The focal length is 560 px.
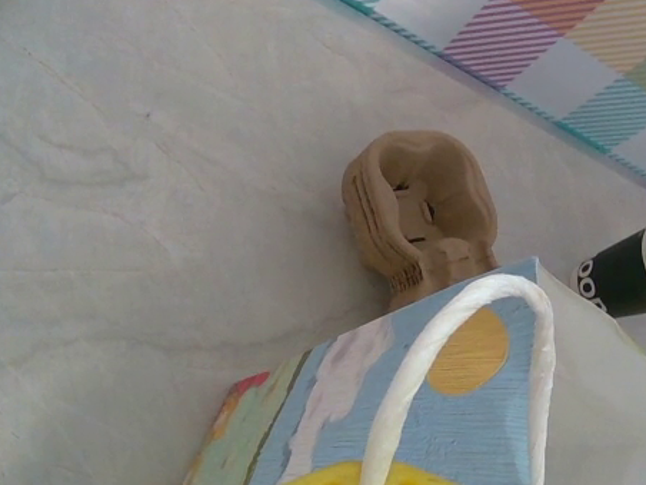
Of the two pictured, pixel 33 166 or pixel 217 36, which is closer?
pixel 33 166

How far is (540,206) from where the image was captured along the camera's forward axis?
58.1 centimetres

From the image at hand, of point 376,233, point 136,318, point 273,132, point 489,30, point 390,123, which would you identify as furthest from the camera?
point 489,30

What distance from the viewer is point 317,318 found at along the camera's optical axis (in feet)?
1.391

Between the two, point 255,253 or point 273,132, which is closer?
point 255,253

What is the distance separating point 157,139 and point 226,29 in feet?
0.414

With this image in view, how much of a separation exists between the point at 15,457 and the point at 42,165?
0.592 feet

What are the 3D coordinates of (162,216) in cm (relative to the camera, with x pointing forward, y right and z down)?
(40.1, -11.1, -1.7)

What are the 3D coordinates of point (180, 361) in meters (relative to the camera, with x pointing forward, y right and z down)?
(0.371, -0.093, 0.078)

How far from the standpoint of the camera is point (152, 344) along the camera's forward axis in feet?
1.205

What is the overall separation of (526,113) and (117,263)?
480 mm

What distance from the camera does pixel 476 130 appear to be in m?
0.577

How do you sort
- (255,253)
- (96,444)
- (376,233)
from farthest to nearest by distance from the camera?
1. (255,253)
2. (376,233)
3. (96,444)

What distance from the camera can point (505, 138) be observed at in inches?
23.37

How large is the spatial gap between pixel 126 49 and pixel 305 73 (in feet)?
0.481

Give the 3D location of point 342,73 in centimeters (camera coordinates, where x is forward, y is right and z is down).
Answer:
(52.3, 1.8, -15.3)

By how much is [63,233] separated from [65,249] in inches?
0.42

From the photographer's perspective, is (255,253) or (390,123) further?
(390,123)

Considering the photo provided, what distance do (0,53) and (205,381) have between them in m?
0.255

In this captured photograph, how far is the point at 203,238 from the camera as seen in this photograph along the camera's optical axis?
40.8 cm

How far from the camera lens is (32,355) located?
336mm

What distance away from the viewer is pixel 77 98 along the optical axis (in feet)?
1.330

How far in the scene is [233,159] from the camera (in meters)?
0.441
